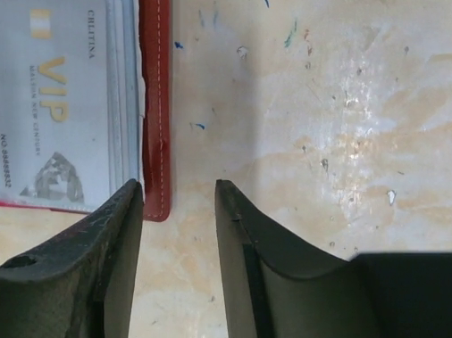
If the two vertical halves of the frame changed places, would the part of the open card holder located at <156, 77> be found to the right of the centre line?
yes
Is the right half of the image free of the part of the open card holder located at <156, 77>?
yes
